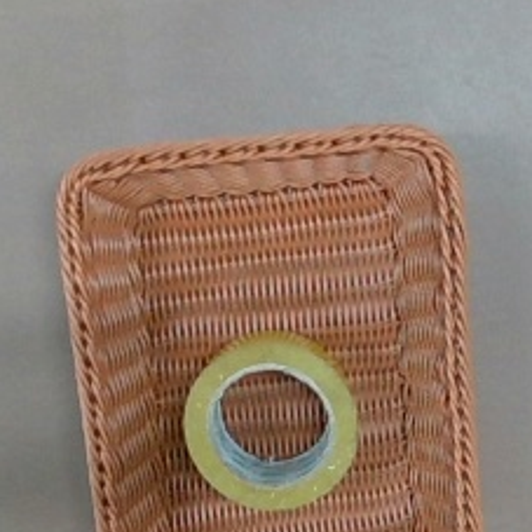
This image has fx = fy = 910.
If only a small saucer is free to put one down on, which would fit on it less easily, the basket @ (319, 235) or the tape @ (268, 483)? the basket
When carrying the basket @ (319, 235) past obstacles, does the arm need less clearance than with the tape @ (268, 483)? no
